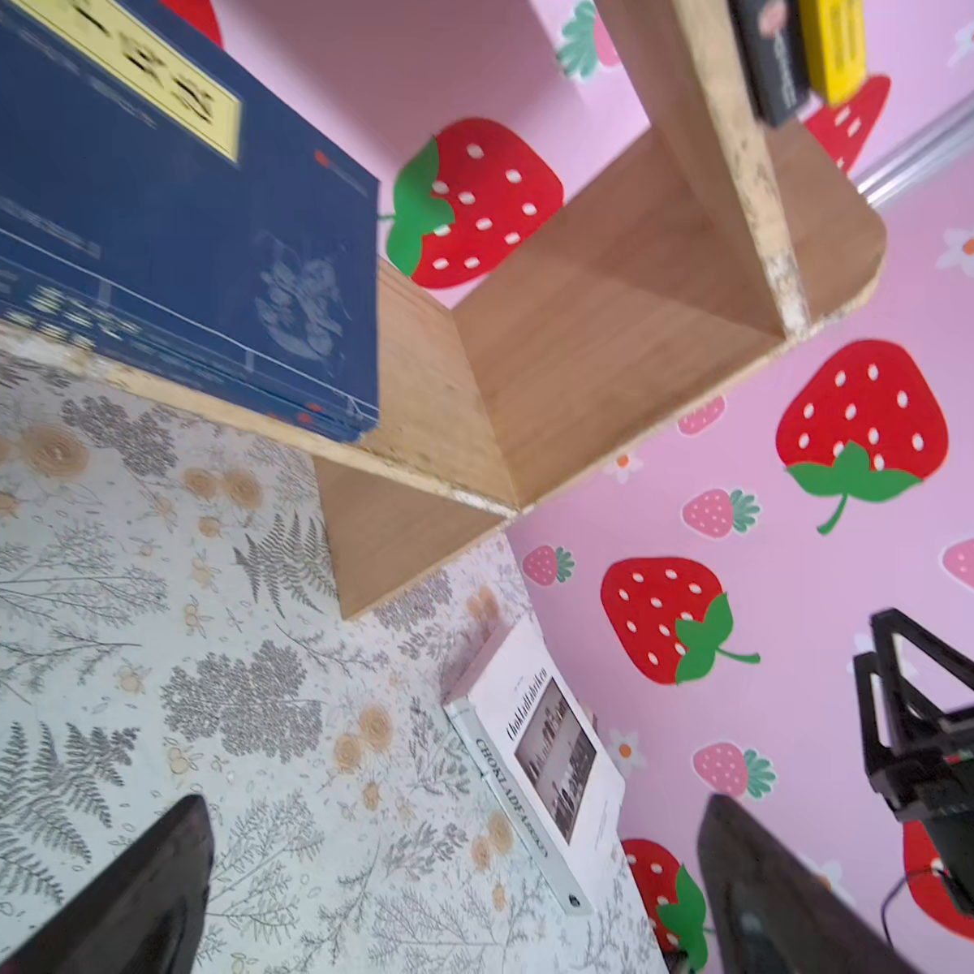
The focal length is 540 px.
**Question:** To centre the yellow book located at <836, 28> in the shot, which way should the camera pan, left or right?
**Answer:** Right.

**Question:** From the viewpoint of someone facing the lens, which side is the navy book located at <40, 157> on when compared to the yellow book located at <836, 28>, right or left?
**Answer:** Right.

